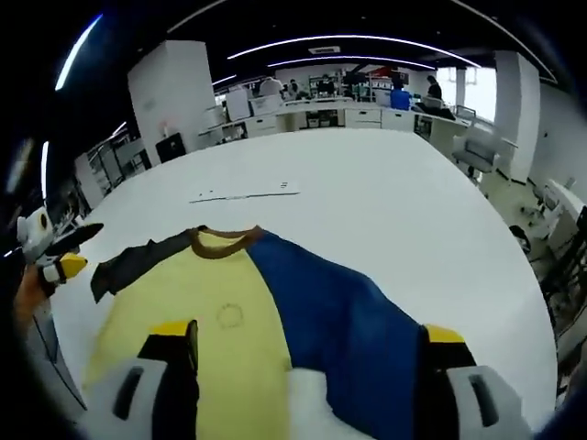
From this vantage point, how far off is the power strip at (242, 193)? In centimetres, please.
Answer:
41.6
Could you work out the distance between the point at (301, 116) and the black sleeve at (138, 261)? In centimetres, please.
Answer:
455.9
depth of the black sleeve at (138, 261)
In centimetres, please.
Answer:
28.7
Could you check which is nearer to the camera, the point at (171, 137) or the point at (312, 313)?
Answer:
point at (312, 313)
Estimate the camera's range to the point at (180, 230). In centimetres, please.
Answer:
34.9
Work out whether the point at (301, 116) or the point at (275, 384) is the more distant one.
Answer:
point at (301, 116)
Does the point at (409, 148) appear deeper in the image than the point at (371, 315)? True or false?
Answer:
true
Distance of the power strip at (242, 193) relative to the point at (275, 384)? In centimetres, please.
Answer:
37.9
